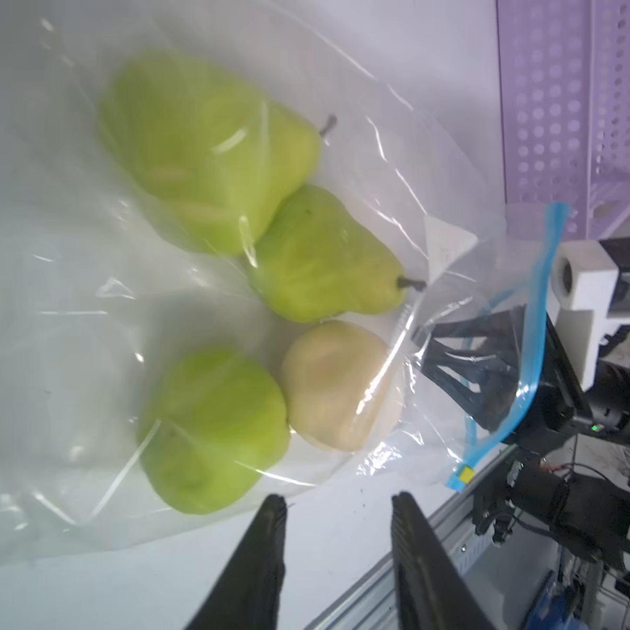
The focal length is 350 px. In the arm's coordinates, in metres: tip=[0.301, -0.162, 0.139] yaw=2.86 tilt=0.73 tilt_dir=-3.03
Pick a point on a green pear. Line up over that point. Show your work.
Green pear: pixel (212, 425)
Where the gripper would land: (225, 400)
Gap right in the image ≈ -0.007 m
Gap up in the image ≈ -0.007 m
Image right, in the arm's axes = (cos(yaw), sin(yaw)) = (cos(2.86), sin(2.86)) = (-0.961, 0.278)
Image up, in the arm's axes = (-sin(yaw), cos(yaw)) = (-0.278, -0.961)
Move = gap right * image right + gap up * image up = -0.007 * (-0.961, 0.278) + (-0.007) * (-0.278, -0.961) = (0.009, 0.005) m
Goal = tip + move = (0.301, -0.162) + (0.009, 0.005) = (0.310, -0.157) m
Length of the move = sqrt(0.009^2 + 0.005^2) = 0.010 m
Lined up before the move (within 0.02 m)? 0.010 < 0.02, so yes
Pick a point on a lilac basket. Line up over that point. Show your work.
Lilac basket: pixel (584, 51)
Where the gripper would land: (225, 400)
Gap right in the image ≈ 0.309 m
Gap up in the image ≈ 0.204 m
Image right, in the arm's axes = (cos(yaw), sin(yaw)) = (cos(2.86), sin(2.86)) = (-0.961, 0.278)
Image up, in the arm's axes = (-sin(yaw), cos(yaw)) = (-0.278, -0.961)
Move = gap right * image right + gap up * image up = 0.309 * (-0.961, 0.278) + 0.204 * (-0.278, -0.961) = (-0.354, -0.110) m
Goal = tip + move = (0.301, -0.162) + (-0.354, -0.110) = (-0.053, -0.272) m
Length of the move = sqrt((-0.354)^2 + (-0.110)^2) = 0.371 m
Lined up before the move (within 0.02 m)? 0.371 >= 0.02, so no
